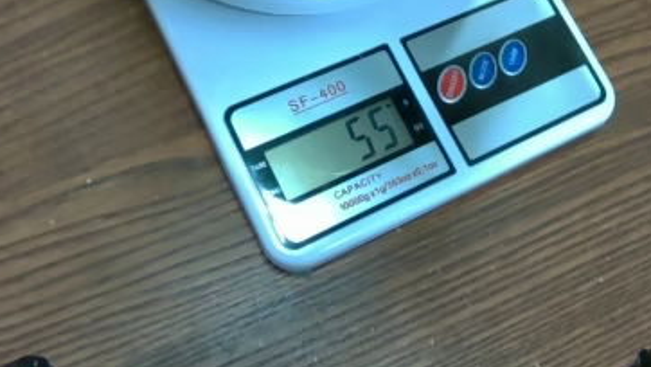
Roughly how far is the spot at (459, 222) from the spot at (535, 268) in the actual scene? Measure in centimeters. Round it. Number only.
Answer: 3
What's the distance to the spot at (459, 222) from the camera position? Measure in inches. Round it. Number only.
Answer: 9
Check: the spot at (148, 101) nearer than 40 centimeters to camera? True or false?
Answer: true
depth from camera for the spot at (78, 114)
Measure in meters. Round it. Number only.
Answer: 0.23
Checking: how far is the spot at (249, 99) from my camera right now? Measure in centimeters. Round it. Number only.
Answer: 21
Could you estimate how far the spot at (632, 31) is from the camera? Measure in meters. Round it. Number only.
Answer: 0.26
